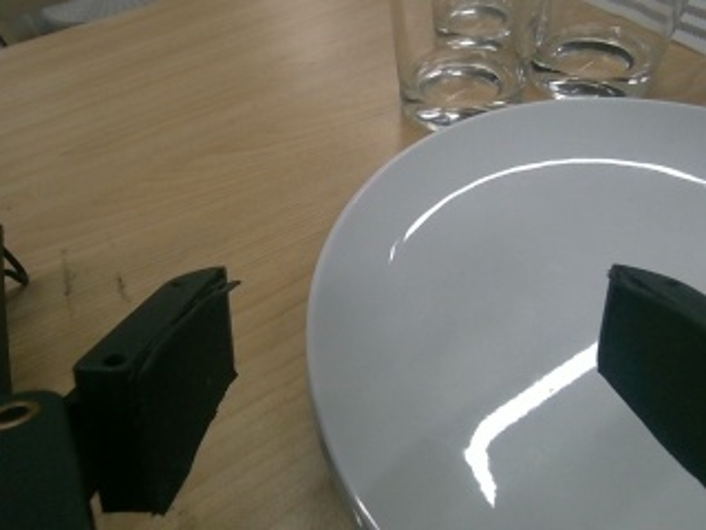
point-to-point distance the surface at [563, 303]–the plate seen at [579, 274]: 1.4 centimeters
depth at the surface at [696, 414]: 7.2 centimeters
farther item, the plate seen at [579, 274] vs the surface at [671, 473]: the plate seen at [579, 274]
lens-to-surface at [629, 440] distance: 13.2 centimeters
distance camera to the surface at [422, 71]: 22.0 centimeters
